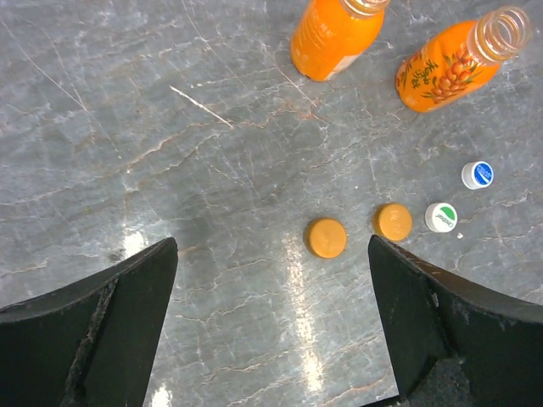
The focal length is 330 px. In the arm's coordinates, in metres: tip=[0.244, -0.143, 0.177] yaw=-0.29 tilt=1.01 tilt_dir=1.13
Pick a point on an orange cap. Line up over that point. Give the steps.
Orange cap: at (325, 232)
Going straight down, the gripper lands at: (231, 244)
Error right in the image ≈ 0.088 m
Error up in the image ≈ 0.011 m
Image right, in the arm's axes = (cos(yaw), sin(yaw)) = (cos(-0.29), sin(-0.29)) = (0.958, -0.286)
Image up, in the arm's axes = (-sin(yaw), cos(yaw)) = (0.286, 0.958)
Move = error right × image right + error up × image up = 0.088 × (0.958, -0.286) + 0.011 × (0.286, 0.958) = (0.087, -0.015) m
Goal = tip + move = (0.244, -0.143) + (0.087, -0.015) = (0.331, -0.158) m
Distance to move = √(0.087² + (-0.015)²) = 0.088 m
Lined up to begin with (within 0.02 m)? 0.088 ≥ 0.02, so no
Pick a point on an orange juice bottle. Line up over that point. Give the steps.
Orange juice bottle: at (461, 58)
Going straight down, the gripper lands at: (231, 244)
Error right in the image ≈ 0.184 m
Error up in the image ≈ 0.158 m
Image right, in the arm's axes = (cos(yaw), sin(yaw)) = (cos(-0.29), sin(-0.29)) = (0.958, -0.286)
Image up, in the arm's axes = (-sin(yaw), cos(yaw)) = (0.286, 0.958)
Move = error right × image right + error up × image up = 0.184 × (0.958, -0.286) + 0.158 × (0.286, 0.958) = (0.221, 0.099) m
Goal = tip + move = (0.244, -0.143) + (0.221, 0.099) = (0.465, -0.044) m
Distance to move = √(0.221² + 0.099²) = 0.242 m
Lined up to begin with (within 0.02 m)? 0.242 ≥ 0.02, so no
